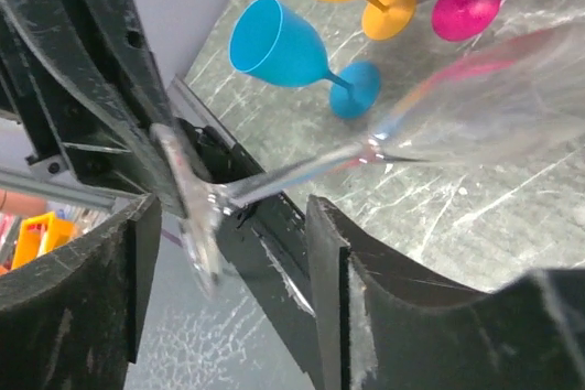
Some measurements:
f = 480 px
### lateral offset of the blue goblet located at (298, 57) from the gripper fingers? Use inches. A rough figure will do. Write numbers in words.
right by two inches

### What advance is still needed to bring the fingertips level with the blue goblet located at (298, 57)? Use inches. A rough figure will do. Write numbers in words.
eleven inches

